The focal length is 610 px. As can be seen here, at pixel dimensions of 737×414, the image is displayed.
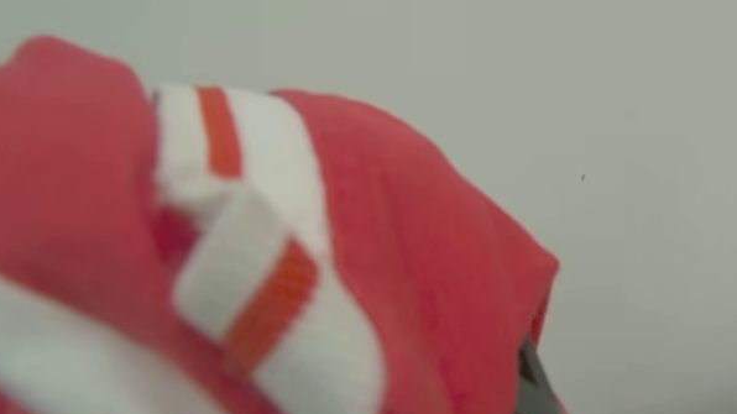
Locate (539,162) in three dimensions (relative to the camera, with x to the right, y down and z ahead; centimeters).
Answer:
(13.0, -3.5, 45.5)

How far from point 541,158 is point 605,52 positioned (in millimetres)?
94

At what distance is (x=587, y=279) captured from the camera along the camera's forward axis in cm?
49.4

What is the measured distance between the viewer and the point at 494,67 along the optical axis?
42.7 centimetres

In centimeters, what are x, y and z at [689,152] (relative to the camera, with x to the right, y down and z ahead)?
(27.5, -4.9, 49.2)

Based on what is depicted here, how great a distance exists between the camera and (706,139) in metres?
0.494

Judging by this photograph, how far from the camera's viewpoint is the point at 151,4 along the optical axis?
0.366 m

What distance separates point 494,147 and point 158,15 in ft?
0.751

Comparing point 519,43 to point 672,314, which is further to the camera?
point 672,314

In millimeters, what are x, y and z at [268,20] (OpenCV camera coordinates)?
(-58, -111, 383)

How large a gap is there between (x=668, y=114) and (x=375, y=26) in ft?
0.839

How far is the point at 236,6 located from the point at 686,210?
1.307ft

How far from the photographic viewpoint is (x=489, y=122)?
1.430 ft

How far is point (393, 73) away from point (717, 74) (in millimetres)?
285

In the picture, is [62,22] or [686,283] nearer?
[62,22]

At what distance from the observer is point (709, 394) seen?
574 mm

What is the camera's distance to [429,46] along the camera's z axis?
412 millimetres

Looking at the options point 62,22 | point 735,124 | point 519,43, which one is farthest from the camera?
point 735,124

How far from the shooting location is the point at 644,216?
19.51 inches

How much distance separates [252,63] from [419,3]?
11.3 cm

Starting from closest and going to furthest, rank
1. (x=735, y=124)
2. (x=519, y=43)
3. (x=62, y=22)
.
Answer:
(x=62, y=22), (x=519, y=43), (x=735, y=124)

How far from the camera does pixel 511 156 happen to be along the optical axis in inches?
17.62
